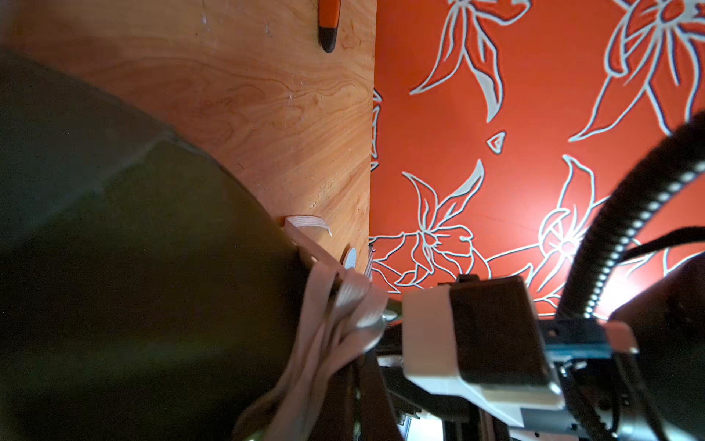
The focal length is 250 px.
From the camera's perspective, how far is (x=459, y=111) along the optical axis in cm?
51.0

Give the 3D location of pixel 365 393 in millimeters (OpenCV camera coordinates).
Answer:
(2, 47, 69)

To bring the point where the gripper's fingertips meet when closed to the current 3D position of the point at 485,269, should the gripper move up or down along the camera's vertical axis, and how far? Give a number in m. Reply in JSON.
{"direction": "down", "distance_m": 0.084}

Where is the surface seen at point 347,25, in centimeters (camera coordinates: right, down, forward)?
(-1.1, -20.7, 29.0)

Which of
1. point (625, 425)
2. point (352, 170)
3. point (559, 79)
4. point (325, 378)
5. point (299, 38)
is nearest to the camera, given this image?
point (325, 378)

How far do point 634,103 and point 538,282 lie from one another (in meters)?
0.39

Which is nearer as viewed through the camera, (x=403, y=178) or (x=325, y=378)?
(x=325, y=378)

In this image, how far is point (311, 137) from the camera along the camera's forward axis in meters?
0.23

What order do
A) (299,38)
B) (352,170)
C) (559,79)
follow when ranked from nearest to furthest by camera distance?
(299,38) < (352,170) < (559,79)

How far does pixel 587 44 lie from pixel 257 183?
0.58 m

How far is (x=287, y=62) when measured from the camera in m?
0.18

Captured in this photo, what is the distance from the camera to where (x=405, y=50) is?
493mm

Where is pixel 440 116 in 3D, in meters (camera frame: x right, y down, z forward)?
(0.177, -0.191, 0.522)

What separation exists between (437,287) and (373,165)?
509mm

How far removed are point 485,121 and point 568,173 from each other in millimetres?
194

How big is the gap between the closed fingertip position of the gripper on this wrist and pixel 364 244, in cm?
47.1

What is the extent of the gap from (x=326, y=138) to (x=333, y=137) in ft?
0.08

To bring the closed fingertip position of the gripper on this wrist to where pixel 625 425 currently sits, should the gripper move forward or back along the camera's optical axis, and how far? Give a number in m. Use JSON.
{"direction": "forward", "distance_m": 0.028}

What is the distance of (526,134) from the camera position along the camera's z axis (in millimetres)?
493

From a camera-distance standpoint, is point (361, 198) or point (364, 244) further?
point (364, 244)

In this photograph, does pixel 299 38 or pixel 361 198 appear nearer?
pixel 299 38

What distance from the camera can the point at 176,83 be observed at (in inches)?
4.10

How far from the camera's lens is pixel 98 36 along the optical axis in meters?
0.08

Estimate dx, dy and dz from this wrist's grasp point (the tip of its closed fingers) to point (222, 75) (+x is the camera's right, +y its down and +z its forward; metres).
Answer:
(-0.069, -0.117, 0.031)

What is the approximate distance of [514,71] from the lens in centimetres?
45.9

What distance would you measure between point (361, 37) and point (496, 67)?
0.28m

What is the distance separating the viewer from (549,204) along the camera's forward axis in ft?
1.74
